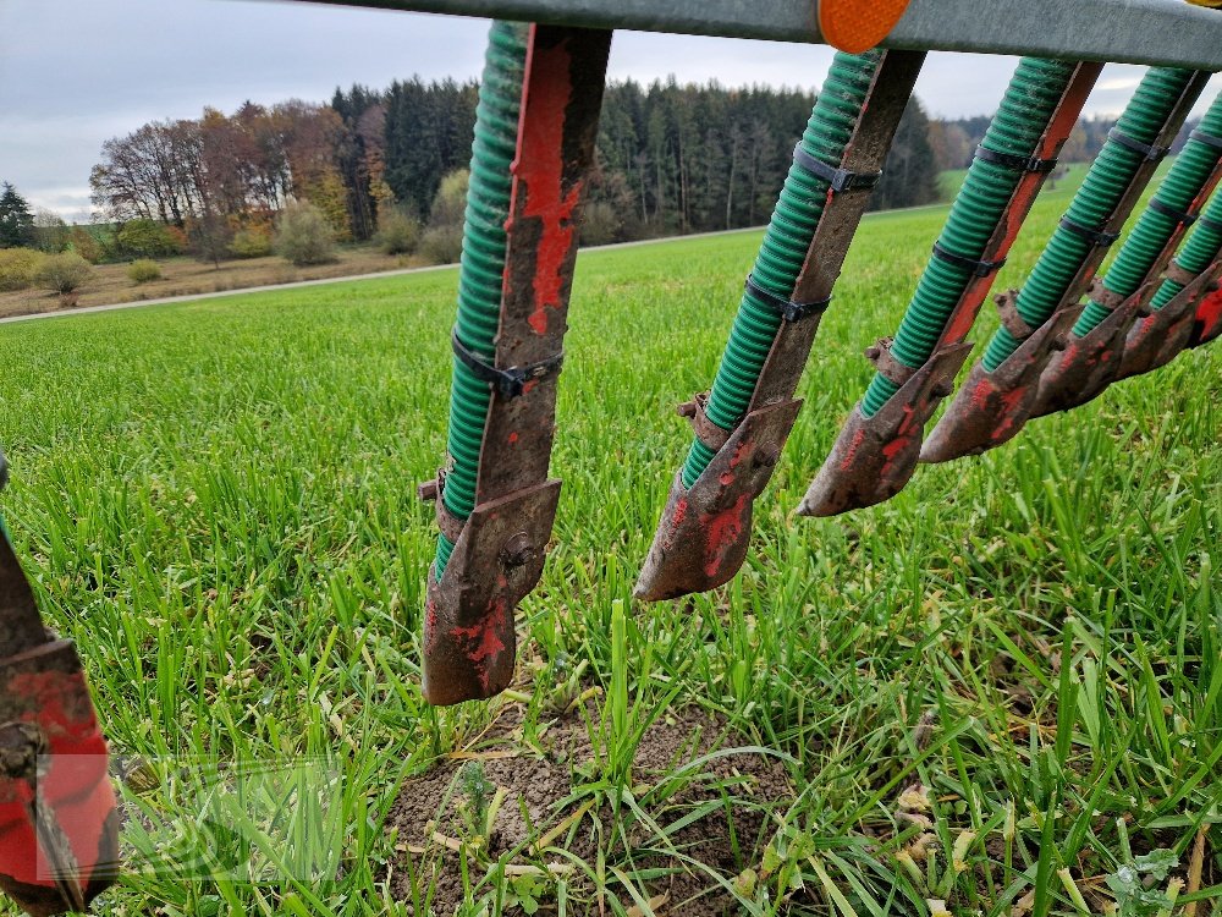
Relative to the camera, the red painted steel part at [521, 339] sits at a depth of 67 cm.
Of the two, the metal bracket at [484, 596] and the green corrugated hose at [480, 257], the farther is the metal bracket.
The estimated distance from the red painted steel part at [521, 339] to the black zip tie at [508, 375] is 3 cm.
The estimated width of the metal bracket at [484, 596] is 7 cm.
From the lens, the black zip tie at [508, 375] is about 68 cm away.
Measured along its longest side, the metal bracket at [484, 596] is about 19 cm.
